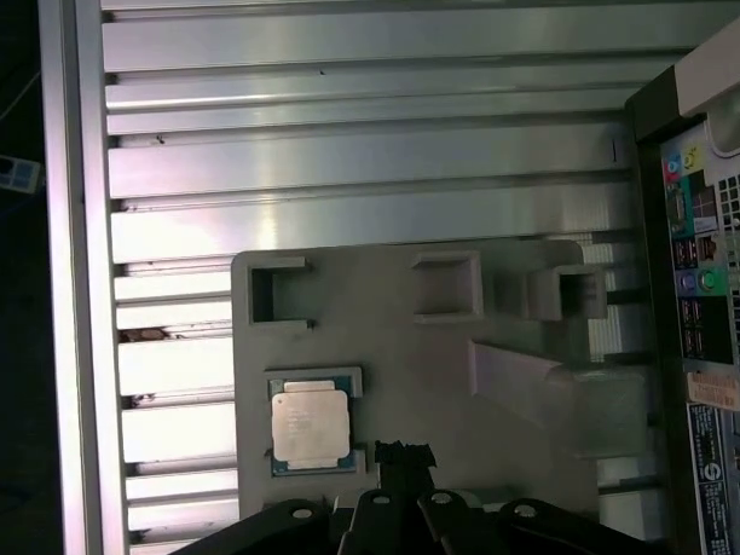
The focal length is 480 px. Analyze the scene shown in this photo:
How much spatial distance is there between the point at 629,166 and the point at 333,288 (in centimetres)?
20.8

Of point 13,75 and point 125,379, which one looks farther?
point 13,75

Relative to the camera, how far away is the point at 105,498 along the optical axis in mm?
281

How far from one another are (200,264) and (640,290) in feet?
0.92

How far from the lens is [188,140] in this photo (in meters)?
0.30

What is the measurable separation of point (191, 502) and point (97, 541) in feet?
0.19

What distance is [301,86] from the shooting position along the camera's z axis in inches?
11.88

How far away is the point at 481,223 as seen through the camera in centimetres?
30.1

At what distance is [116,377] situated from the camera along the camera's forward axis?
0.29 metres

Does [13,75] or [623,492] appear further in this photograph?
[13,75]

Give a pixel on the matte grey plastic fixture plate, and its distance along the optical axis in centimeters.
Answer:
[411, 373], 28.8 centimeters

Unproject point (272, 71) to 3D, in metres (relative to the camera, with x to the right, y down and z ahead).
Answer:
(-0.061, -0.129, 0.301)

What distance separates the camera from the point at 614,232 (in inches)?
12.06

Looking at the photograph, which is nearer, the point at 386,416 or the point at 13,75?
the point at 386,416

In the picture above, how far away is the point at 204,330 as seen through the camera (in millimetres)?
291

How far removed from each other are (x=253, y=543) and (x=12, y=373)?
124.4 centimetres

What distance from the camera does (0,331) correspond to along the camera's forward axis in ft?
3.48

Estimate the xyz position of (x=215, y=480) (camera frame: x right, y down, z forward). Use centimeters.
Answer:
(-9.3, 12.2, 28.5)
